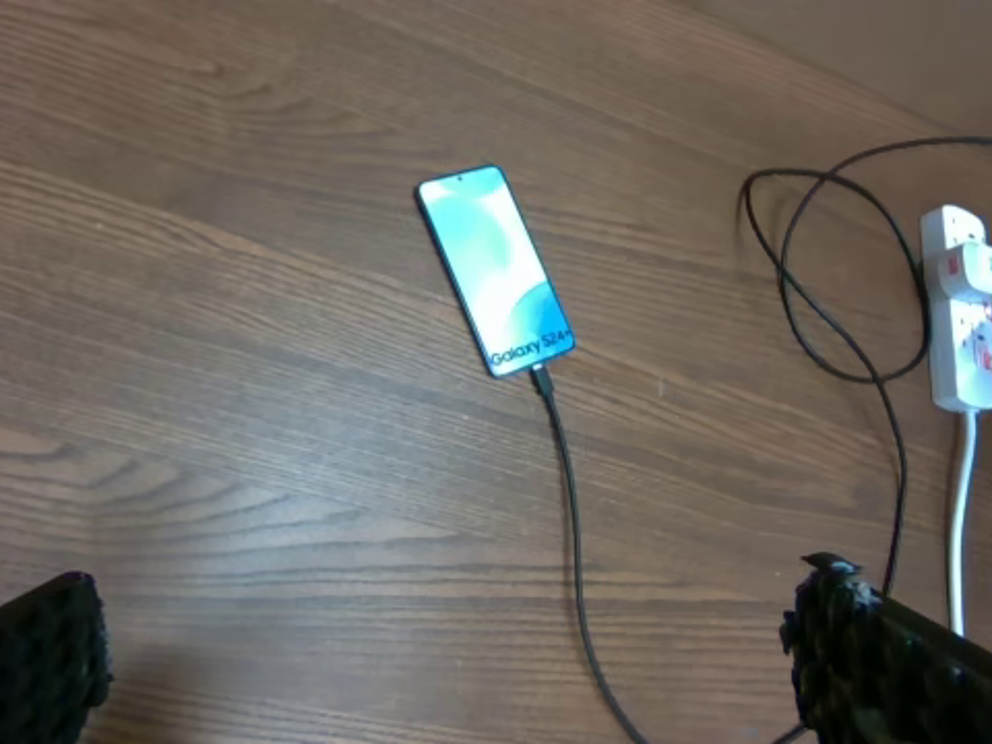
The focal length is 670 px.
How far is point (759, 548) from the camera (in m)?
0.530
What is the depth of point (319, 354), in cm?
45.4
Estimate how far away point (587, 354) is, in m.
0.520
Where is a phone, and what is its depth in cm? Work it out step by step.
Pixel: (466, 203)
Opposite edges: (456, 173), (535, 362)
Span in the image = sqrt((535 - 456)**2 + (362 - 173)**2) = 205 px
True span ~ 15.5 cm
Depth = focal length * true span / span in the image = 670 * 15.5 / 205 = 50.7 cm
